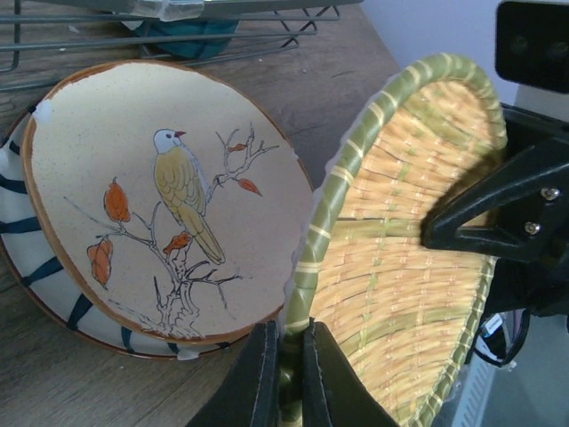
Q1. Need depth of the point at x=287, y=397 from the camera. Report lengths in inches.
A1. 3.3

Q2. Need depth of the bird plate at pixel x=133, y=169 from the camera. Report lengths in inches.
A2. 8.8

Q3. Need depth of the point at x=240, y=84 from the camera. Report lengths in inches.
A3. 13.7

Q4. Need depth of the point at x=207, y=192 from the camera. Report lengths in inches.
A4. 9.8

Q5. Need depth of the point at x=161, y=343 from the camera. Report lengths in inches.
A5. 7.5

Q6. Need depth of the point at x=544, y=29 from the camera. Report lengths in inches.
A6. 6.2

